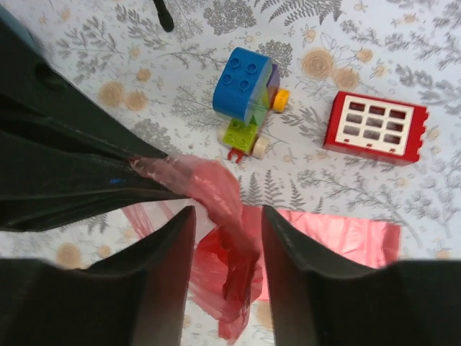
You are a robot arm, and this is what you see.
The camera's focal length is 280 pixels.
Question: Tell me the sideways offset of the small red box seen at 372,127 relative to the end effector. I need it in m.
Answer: 0.157 metres right

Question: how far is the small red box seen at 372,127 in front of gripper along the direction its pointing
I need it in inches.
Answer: Roughly 6.3 inches

